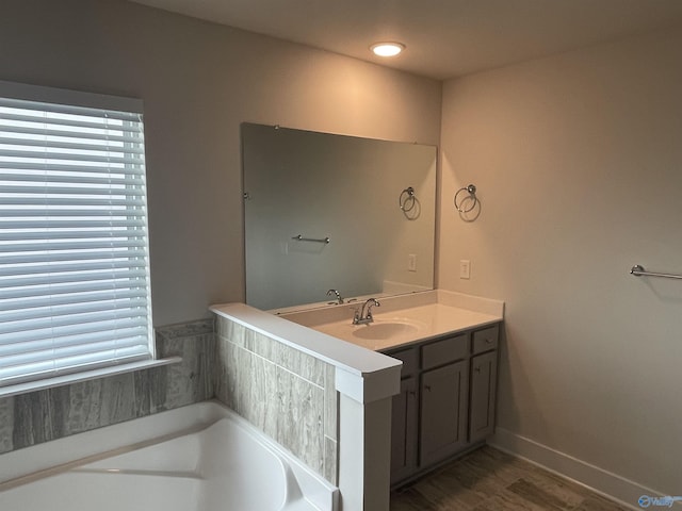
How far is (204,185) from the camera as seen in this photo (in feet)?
7.32

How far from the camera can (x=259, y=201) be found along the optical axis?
243 centimetres

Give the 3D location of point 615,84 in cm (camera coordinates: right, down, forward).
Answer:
(138, -86, 234)

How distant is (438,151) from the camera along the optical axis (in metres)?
3.23

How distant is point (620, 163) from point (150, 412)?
8.51 ft

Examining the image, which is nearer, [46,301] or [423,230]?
[46,301]

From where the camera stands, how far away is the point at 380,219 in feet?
10.0

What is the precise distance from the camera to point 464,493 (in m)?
2.51

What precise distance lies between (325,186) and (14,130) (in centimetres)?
150

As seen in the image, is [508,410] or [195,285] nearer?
[195,285]

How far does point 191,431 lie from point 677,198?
2.54m

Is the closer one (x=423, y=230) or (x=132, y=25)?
(x=132, y=25)

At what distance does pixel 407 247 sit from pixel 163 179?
168cm

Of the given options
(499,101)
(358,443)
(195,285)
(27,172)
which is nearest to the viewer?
(358,443)

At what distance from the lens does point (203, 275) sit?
227 cm

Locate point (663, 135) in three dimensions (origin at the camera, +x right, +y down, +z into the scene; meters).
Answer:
(1.53, -0.57, 2.20)

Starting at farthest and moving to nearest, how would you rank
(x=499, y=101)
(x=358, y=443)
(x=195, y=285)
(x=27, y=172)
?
(x=499, y=101) → (x=195, y=285) → (x=27, y=172) → (x=358, y=443)

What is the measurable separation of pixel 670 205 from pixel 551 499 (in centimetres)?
161

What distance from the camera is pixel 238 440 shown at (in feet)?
6.72

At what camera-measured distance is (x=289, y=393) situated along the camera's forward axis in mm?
1848

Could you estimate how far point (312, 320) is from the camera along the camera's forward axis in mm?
2672

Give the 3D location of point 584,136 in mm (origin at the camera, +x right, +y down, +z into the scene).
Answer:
(1296, -632, 2475)

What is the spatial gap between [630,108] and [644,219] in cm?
56
